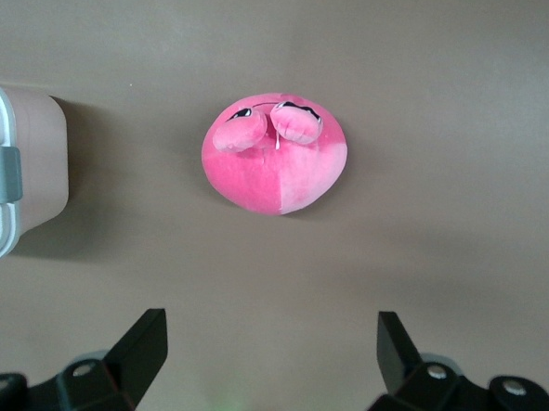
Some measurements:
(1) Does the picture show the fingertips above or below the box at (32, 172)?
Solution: Below.
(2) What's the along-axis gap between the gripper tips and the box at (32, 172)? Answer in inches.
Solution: Around 11.8 in.
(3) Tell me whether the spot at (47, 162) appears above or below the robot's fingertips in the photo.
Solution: Above.
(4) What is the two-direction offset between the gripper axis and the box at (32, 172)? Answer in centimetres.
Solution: Left 32.6 cm; up 4.8 cm.
